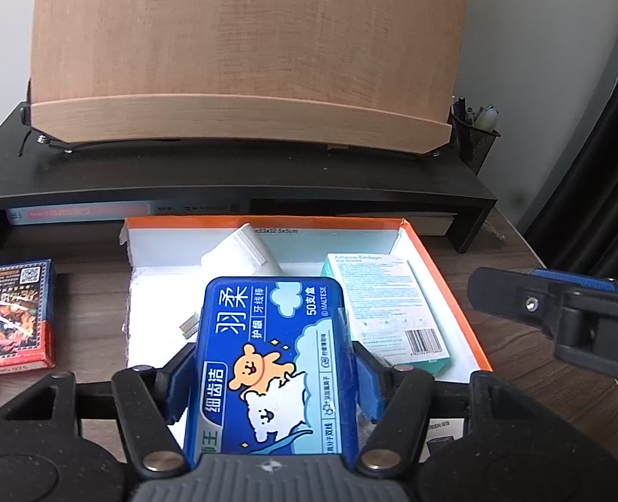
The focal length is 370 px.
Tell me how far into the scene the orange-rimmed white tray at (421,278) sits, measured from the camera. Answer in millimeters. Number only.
286
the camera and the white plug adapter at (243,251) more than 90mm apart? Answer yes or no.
Yes
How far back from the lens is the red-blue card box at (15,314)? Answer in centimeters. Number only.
18.8
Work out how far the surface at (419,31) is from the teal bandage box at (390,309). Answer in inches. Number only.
10.0
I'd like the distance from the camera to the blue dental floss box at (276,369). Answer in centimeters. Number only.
11.8
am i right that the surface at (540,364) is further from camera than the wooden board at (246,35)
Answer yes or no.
Yes
